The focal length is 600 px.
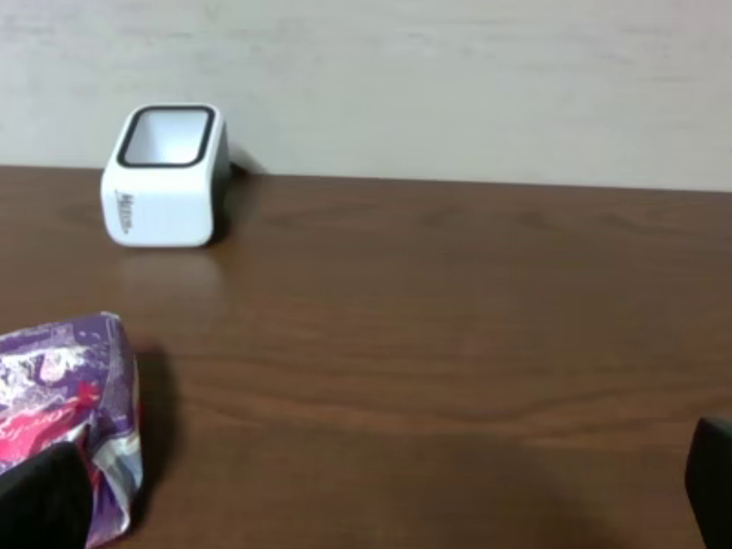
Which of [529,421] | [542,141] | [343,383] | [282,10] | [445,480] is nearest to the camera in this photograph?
[445,480]

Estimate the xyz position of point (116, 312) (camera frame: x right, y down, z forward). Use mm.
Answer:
(-173, 26, 414)

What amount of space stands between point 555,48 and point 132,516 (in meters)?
0.486

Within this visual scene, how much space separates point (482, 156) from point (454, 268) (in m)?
0.172

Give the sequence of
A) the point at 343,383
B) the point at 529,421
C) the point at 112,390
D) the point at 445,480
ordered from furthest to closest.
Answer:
the point at 343,383 → the point at 529,421 → the point at 445,480 → the point at 112,390

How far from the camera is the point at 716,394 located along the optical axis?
336 mm

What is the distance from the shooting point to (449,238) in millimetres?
495

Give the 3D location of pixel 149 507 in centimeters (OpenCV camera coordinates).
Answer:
(-10.2, 11.0, 28.0)

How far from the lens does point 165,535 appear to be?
0.878 feet

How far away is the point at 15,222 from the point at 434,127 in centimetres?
39.1

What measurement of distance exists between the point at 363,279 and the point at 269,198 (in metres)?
0.168

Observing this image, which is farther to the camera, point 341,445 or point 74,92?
point 74,92

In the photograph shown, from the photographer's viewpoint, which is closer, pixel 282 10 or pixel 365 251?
pixel 365 251

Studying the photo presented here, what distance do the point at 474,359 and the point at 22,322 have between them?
30.3 cm

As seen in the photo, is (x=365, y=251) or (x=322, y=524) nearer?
(x=322, y=524)

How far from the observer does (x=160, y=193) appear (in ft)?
1.502

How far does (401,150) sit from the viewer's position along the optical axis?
1.924 ft

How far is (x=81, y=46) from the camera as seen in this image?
0.566m

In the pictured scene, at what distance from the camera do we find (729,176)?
565 mm

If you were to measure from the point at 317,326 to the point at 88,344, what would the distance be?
14.9cm

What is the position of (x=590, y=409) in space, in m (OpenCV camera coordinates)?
(0.125, 0.075, 0.328)

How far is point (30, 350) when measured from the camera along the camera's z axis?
283mm

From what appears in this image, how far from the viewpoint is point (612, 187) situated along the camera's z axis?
0.583m
